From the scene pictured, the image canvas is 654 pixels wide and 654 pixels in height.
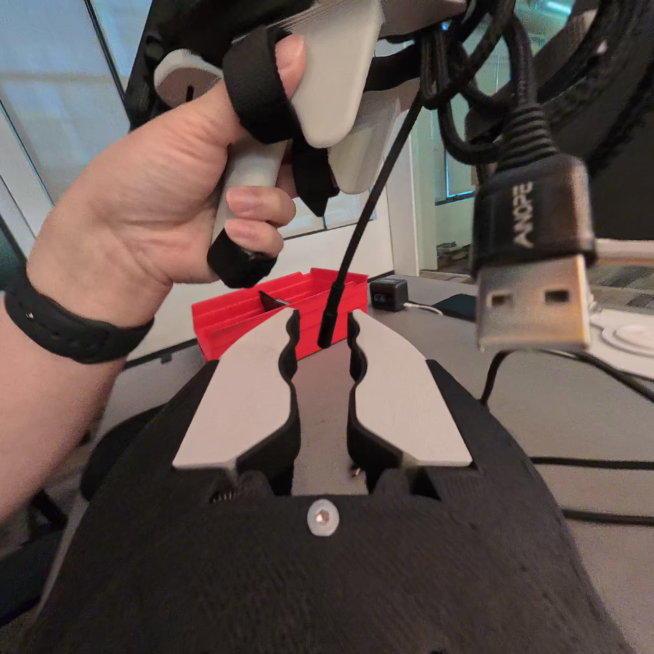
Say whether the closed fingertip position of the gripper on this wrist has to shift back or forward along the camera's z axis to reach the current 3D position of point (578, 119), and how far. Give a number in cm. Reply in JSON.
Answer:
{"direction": "forward", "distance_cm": 14.2}

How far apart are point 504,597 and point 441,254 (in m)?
4.355

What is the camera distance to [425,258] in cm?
363.8

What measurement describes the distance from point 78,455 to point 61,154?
2121mm

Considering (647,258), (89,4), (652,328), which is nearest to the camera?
(647,258)

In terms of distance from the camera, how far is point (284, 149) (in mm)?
149

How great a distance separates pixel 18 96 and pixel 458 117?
4072mm

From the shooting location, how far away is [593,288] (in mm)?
2204

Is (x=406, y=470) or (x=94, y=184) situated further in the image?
(x=94, y=184)

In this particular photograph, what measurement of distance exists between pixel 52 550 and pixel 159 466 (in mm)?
492

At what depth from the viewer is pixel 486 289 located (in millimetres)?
63

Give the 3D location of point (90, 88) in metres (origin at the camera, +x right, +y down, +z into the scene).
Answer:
(-1.728, -1.743, 2.002)

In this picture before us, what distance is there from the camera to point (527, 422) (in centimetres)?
26.8

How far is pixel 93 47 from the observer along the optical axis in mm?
1955

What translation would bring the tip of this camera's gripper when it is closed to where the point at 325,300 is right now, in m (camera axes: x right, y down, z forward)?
(0.000, -0.036, 0.303)

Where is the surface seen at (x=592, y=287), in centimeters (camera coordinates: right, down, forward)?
(215.1, -32.2, 222.5)

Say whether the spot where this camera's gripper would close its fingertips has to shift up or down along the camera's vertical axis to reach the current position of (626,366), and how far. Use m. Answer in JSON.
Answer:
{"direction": "down", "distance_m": 0.051}

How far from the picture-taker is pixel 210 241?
0.504 ft

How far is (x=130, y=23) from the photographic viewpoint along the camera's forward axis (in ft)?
6.618

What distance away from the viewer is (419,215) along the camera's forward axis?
11.342 feet

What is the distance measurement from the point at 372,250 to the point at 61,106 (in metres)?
2.978

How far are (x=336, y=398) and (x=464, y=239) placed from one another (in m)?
4.750

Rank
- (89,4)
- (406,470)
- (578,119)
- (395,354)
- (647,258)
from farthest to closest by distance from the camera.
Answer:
(89,4)
(578,119)
(647,258)
(395,354)
(406,470)

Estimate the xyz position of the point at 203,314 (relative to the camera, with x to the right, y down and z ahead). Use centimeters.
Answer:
(-24.6, -2.5, 54.7)

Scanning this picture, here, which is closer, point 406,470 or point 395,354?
point 406,470

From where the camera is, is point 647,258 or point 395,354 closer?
point 395,354

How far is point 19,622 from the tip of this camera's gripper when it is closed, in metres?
0.863
